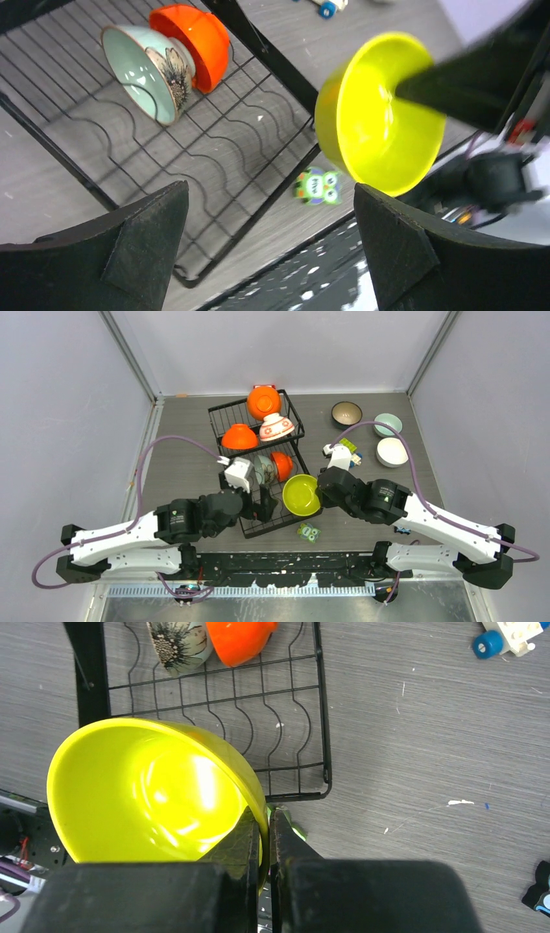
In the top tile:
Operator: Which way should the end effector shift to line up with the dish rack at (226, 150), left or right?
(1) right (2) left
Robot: 2
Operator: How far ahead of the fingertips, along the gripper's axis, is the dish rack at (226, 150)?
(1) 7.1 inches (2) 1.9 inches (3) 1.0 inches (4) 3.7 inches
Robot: 1
